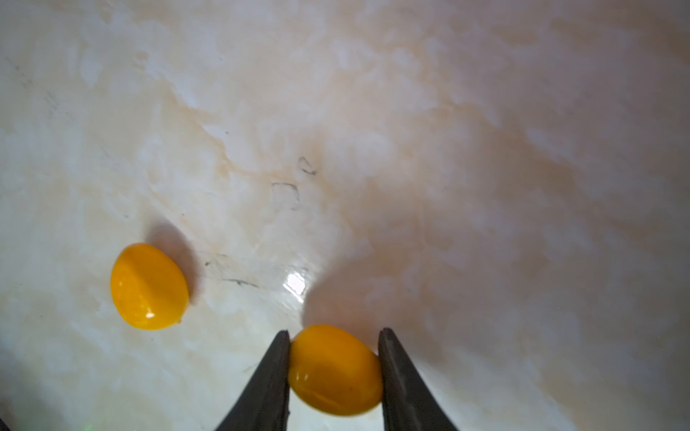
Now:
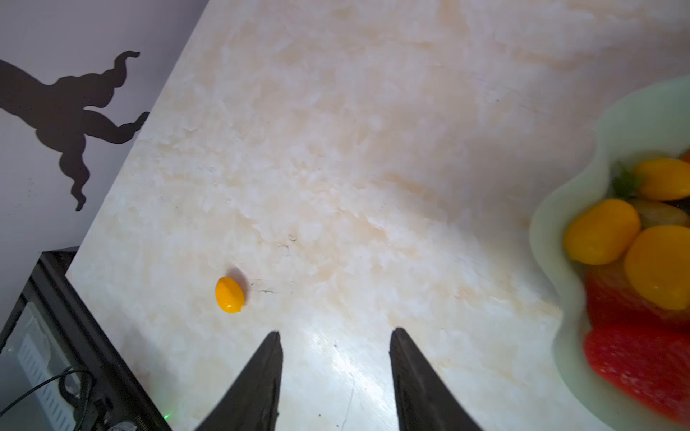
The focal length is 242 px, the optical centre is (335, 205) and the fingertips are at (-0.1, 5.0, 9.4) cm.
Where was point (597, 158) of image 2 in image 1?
out of view
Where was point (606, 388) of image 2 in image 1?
out of view
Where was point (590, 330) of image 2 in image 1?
out of view
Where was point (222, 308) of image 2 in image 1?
[129, 320]
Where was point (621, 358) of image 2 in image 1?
out of view
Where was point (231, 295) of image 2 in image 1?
[150, 293]
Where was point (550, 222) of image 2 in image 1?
out of view
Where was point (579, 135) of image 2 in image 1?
out of view
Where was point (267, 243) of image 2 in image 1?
[244, 174]
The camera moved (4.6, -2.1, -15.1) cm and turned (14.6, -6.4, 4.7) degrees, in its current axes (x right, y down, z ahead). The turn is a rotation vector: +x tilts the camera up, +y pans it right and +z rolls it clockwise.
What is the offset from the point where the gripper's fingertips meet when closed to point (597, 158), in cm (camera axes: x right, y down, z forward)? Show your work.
Same point in image 1: out of view, so can't triangulate
Depth by eye ~ 13.3 cm
Right of the camera ~ 14.4 cm
Down from the camera ~ -2.4 cm
From the fingertips = (right, down, depth) - fingertips = (14.4, -2.4, 13.3) - (-0.1, 5.0, 9.4) = (14.5, -7.4, 3.9) cm
Would closing now pinch that exact spot? no
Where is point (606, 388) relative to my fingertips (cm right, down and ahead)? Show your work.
Same point in image 1: out of view, so can't triangulate
Depth by eye ~ 13.1 cm
Right of the camera ~ 14.7 cm
Down from the camera ~ 9.3 cm
From the fingertips = (right, down, depth) - fingertips = (14.7, 9.3, 13.1) - (-0.1, 5.0, 9.4) = (14.8, 4.3, 3.7) cm
Would closing now pinch that exact spot? no
